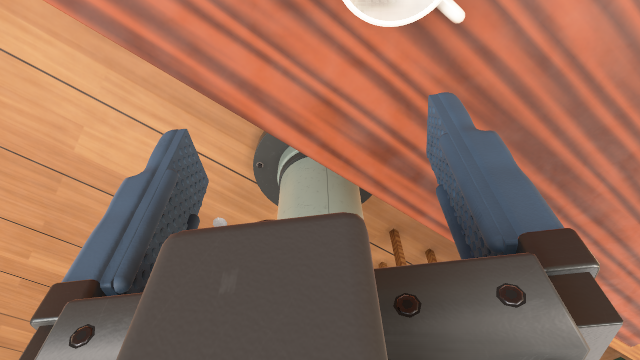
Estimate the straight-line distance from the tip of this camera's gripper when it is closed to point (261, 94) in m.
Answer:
0.272

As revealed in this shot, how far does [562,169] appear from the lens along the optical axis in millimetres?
484

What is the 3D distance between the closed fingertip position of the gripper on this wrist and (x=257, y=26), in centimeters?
25.4

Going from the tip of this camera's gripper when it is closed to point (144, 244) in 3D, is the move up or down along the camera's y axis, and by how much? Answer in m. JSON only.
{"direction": "down", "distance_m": 0.034}

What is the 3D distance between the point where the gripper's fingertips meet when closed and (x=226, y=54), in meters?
0.268

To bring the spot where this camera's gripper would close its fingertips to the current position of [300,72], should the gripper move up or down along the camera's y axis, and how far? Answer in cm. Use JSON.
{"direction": "up", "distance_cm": 9.6}

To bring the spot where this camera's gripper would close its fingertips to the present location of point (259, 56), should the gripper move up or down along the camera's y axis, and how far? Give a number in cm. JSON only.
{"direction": "up", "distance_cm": 10.9}

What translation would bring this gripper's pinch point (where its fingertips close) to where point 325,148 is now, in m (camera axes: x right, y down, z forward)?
(0.011, -0.022, 0.300)

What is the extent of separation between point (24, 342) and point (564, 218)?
279.2cm

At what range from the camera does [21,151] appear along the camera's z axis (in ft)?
4.504

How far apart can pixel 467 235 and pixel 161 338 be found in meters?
0.095

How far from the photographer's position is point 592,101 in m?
0.424

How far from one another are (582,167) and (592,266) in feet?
1.616

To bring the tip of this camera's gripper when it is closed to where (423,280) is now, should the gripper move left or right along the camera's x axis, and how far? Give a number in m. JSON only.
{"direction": "right", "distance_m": 0.023}

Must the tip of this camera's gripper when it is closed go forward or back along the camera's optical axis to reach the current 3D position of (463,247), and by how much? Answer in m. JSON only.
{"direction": "back", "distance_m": 0.042}

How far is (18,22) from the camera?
109.4cm

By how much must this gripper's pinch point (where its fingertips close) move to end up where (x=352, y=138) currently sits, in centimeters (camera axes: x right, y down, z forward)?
(4.2, -3.3, 29.2)

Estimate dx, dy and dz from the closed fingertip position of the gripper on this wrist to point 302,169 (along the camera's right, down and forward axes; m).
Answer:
(-0.051, -0.017, 1.039)

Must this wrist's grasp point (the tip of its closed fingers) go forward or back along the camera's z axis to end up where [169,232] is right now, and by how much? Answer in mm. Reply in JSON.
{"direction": "back", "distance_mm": 30}

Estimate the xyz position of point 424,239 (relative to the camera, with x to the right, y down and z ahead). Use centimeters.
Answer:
(46.8, 26.7, 170.6)
